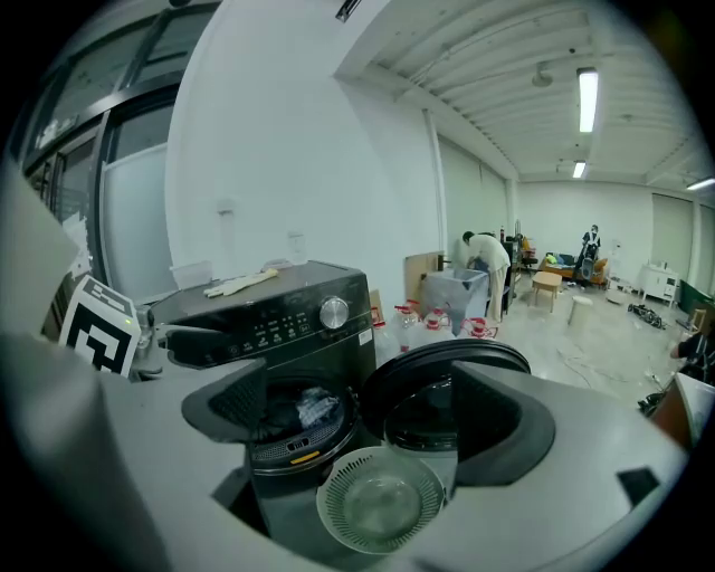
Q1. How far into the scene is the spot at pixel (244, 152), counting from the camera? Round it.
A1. About 76 cm

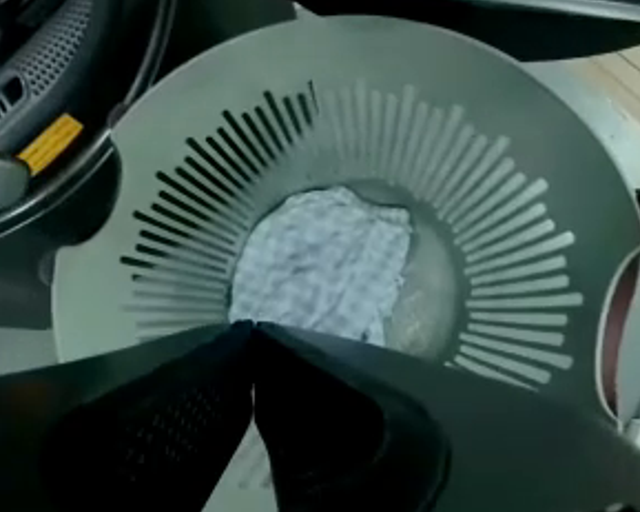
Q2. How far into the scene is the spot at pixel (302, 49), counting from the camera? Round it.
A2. About 21 cm

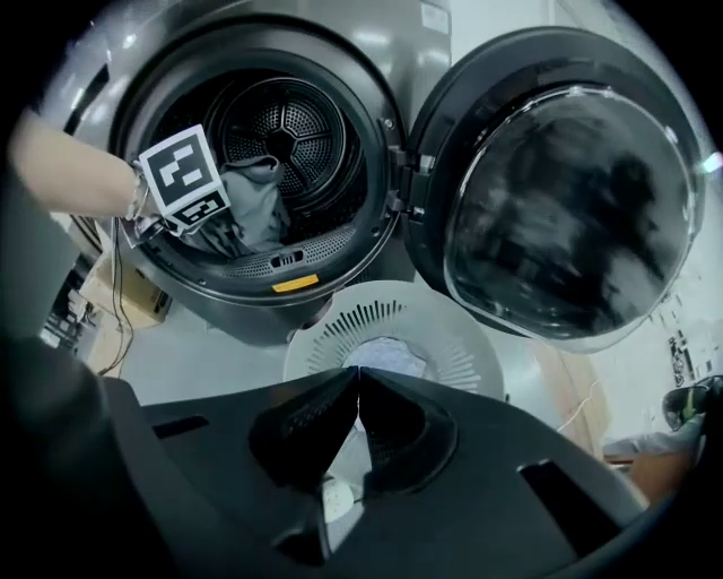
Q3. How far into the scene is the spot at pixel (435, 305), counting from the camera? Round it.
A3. About 32 cm

